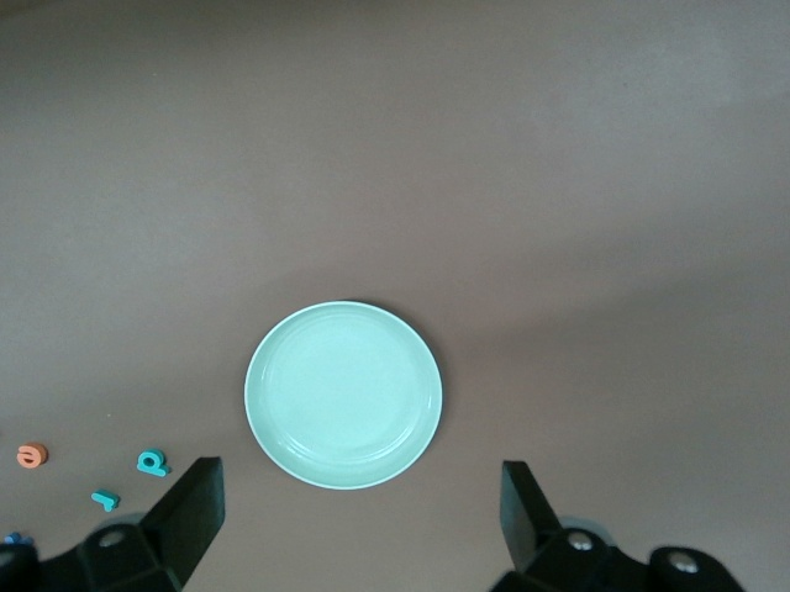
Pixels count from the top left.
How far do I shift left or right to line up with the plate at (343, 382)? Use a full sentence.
To line the gripper up with the plate at (343, 382), it needs to move 4.3cm left.
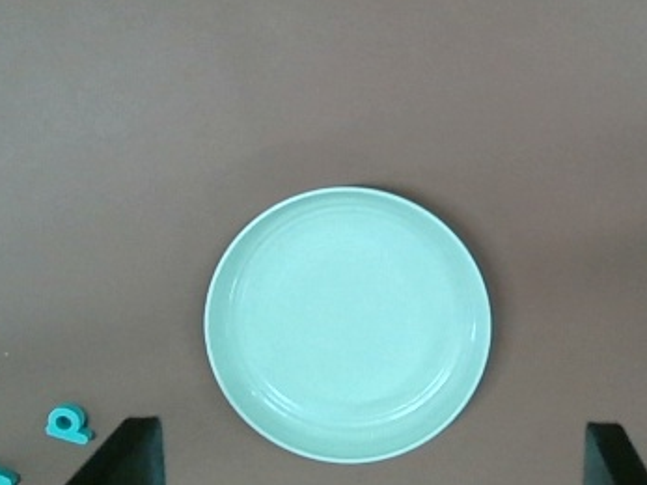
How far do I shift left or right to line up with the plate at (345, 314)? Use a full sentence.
To line the gripper up with the plate at (345, 314), it needs to move 4.5cm left.
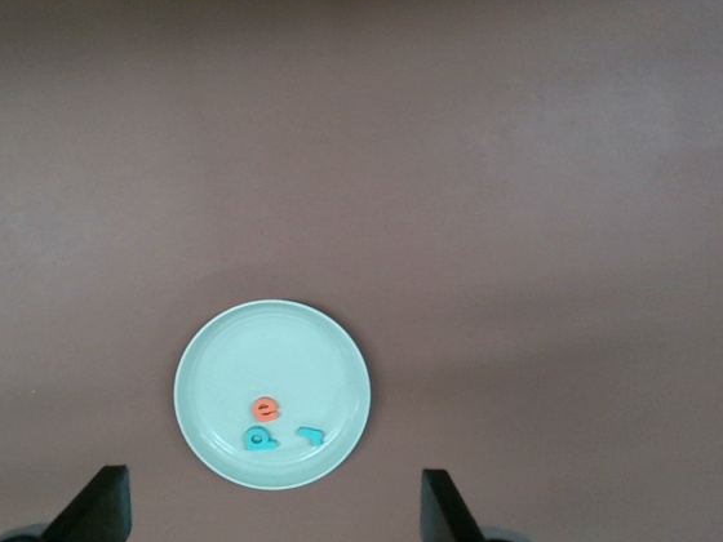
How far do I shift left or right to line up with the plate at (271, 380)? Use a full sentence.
To line the gripper up with the plate at (271, 380), it needs to move 2.9cm left.
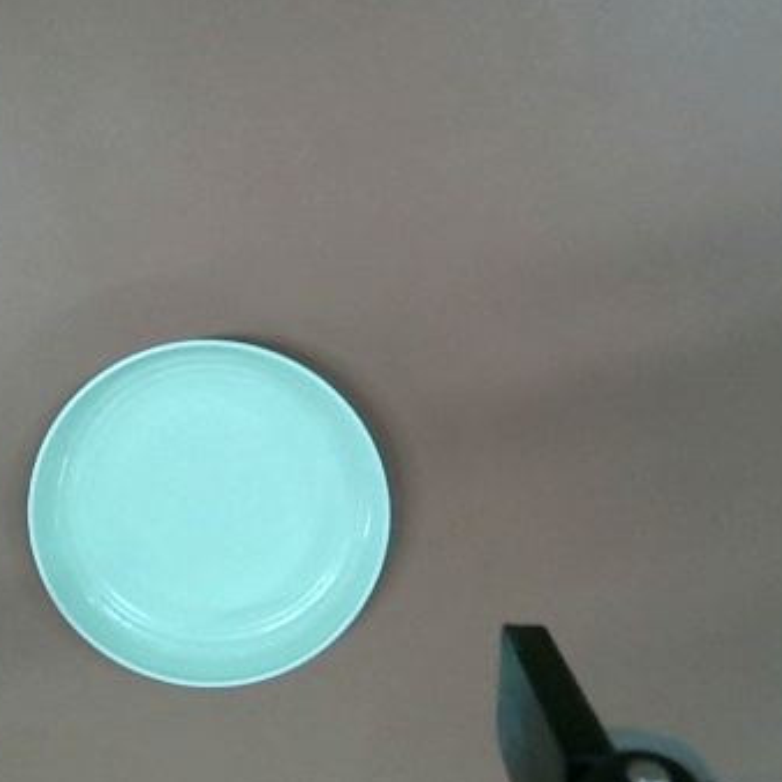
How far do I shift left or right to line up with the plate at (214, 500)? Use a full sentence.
To line the gripper up with the plate at (214, 500), it needs to move 3.8cm left.
